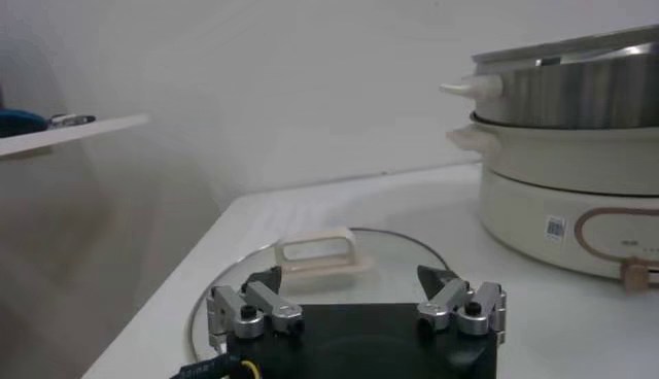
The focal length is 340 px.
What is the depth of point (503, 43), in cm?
66.9
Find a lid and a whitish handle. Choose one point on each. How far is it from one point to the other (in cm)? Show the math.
Lid: pixel (387, 283), depth ≈ 37.7 cm
Whitish handle: pixel (481, 87), depth ≈ 35.0 cm
Difference in the image plane ≈ 23.0 cm
Depth difference = 37.7 − 35.0 = 2.7 cm
Distance = √(difference in the image plane² + depth difference²) = √(23.0² + 2.7²) = 23.2 cm
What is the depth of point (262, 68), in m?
0.70
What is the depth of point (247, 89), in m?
0.72
